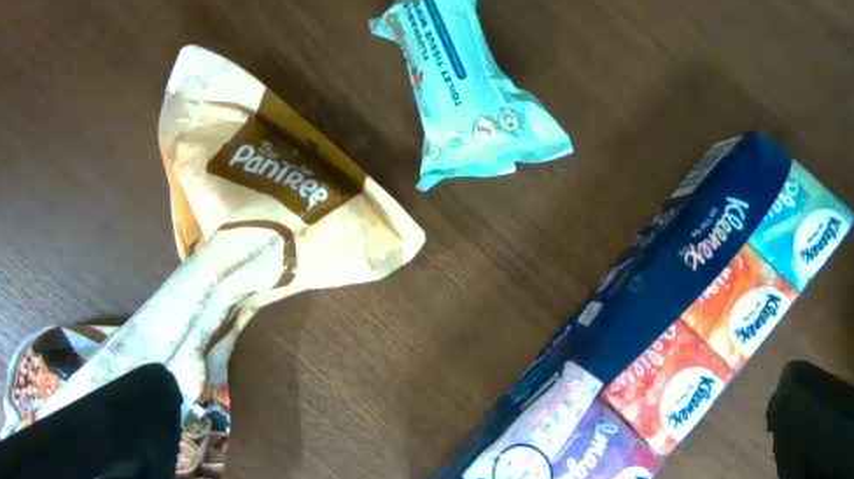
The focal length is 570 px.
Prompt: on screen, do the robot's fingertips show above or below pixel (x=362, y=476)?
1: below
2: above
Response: 2: above

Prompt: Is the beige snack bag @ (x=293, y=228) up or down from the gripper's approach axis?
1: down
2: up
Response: 1: down

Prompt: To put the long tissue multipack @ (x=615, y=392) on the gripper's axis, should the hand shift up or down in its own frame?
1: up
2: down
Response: 2: down

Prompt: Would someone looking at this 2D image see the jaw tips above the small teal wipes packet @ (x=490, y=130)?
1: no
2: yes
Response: 1: no

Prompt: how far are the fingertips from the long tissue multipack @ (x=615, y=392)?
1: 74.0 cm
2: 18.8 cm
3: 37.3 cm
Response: 2: 18.8 cm

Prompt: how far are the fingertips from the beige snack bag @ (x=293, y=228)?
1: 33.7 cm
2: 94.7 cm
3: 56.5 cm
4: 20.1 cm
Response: 4: 20.1 cm

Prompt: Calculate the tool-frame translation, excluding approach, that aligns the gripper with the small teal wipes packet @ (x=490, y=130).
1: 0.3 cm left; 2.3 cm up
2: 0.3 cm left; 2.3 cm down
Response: 2: 0.3 cm left; 2.3 cm down

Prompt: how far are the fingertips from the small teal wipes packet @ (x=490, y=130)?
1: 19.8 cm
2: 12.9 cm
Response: 1: 19.8 cm

